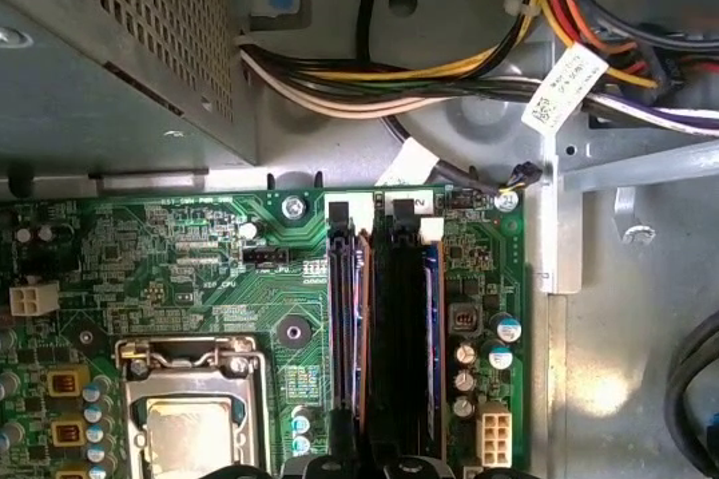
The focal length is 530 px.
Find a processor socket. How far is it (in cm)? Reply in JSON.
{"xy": [194, 390], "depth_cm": 18.5}
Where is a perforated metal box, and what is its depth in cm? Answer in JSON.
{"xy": [123, 80], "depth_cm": 7.3}
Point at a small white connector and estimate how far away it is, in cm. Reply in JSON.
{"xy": [34, 299], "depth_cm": 18.0}
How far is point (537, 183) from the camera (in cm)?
18.5
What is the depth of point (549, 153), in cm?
18.4
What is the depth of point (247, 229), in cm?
17.3
